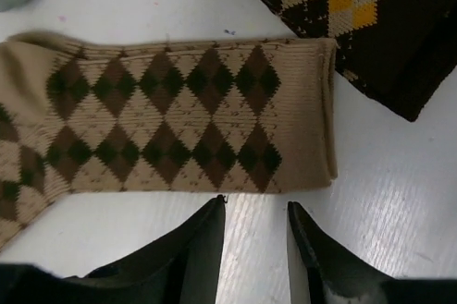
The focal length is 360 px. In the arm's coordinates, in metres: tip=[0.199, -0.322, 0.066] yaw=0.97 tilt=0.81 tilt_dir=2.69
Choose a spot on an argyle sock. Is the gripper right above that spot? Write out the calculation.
Argyle sock: pixel (405, 6)
Spot straight below the gripper: (272, 191)
Gap right in the picture ~ 0.064 m
Gap up in the picture ~ 0.091 m
Picture right, in the arm's axes = (cos(yaw), sin(yaw)) = (cos(0.97), sin(0.97)) = (0.565, 0.825)
Picture up, in the arm's axes = (-sin(yaw), cos(yaw)) = (-0.825, 0.565)
Move = gap right * picture right + gap up * picture up = 0.064 * (0.565, 0.825) + 0.091 * (-0.825, 0.565) = (-0.039, 0.104) m
Goal = tip + move = (0.199, -0.322) + (-0.039, 0.104) = (0.160, -0.218) m
Distance to move = sqrt((-0.039)**2 + 0.104**2) = 0.111 m
Lined up (within 0.02 m)? 0.111 >= 0.02, so no
